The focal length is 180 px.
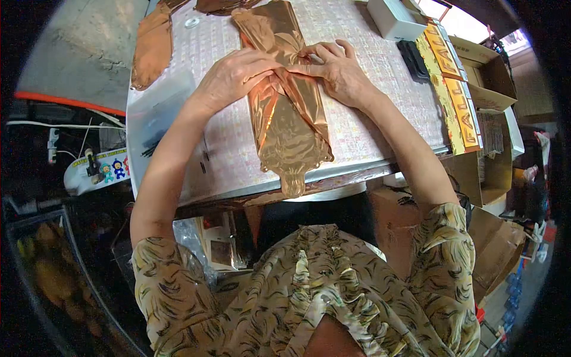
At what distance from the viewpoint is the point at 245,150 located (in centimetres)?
32.0

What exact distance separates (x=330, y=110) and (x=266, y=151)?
13.5 cm

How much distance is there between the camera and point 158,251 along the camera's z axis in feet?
0.62

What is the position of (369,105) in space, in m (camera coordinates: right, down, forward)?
(0.142, -0.116, 0.254)

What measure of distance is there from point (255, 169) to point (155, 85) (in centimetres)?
34.0

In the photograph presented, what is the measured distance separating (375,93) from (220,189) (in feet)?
1.04

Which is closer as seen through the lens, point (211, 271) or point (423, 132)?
point (423, 132)

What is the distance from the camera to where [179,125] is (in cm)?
24.2

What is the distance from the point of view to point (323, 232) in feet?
1.32

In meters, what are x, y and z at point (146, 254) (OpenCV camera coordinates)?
(-0.176, 0.100, 0.175)

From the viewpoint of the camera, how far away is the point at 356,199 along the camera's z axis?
0.89 m

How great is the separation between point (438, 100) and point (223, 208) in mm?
512

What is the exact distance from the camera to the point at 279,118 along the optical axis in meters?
0.31

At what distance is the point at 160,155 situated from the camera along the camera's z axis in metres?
0.23

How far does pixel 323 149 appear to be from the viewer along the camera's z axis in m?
0.30

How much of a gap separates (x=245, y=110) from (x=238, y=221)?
563 mm

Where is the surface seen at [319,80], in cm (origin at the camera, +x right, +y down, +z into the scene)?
(7.1, -18.2, 30.2)

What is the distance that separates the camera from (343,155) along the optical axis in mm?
305

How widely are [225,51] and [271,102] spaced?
0.562 ft
